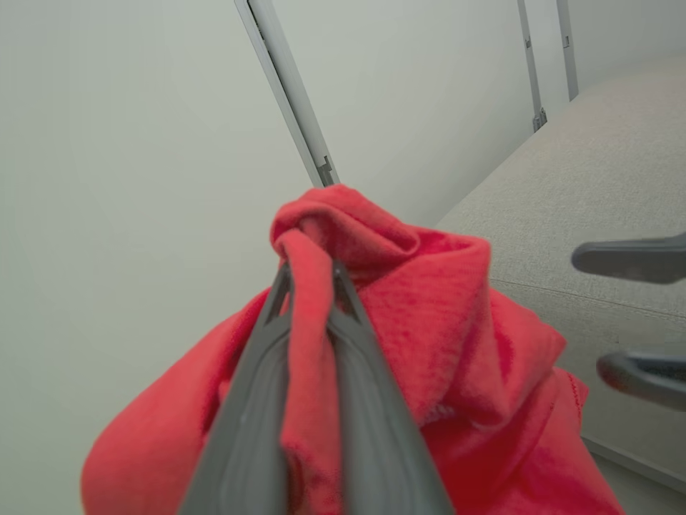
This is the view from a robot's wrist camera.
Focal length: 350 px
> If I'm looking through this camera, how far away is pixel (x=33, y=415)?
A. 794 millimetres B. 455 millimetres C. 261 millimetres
B
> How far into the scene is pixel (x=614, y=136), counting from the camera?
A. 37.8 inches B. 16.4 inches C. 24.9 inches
C
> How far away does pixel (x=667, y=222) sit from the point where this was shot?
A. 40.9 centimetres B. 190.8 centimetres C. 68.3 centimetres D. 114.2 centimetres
A
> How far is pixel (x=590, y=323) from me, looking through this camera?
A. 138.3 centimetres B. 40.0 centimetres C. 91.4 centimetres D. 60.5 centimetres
B
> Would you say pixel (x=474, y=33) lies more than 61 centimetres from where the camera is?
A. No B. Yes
B
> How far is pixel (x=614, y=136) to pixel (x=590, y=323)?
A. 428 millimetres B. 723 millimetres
A
